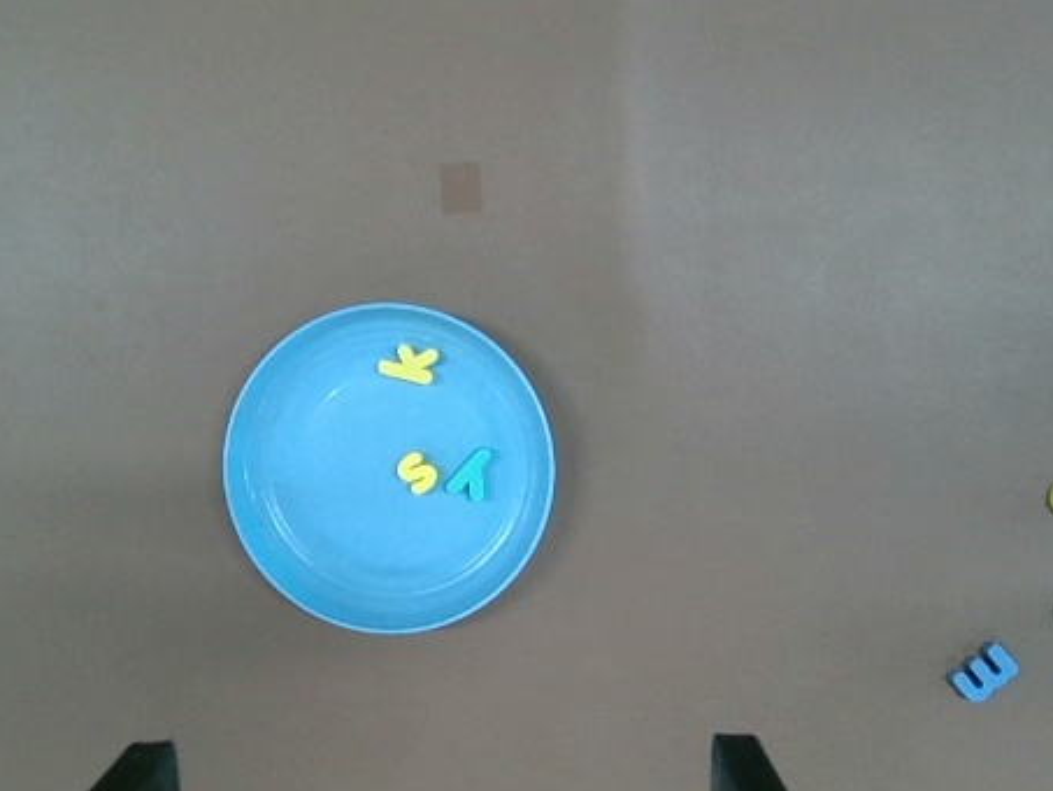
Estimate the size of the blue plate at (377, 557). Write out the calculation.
True size ≈ 19.8 cm
Edge pixels: (224, 468), (554, 468)
Size in the image = 554 - 224 = 330 px
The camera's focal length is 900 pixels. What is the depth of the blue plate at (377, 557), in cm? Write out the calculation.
Depth = focal length * true size / size in the image = 900 * 19.8 / 330 = 54.0 cm
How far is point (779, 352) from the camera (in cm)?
54.8
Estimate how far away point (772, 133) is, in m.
0.537
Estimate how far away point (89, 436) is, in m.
0.566
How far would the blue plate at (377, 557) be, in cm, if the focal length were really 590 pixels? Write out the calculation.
Depth = focal length * true size / size in the image = 590 * 19.8 / 330 = 35.4 cm
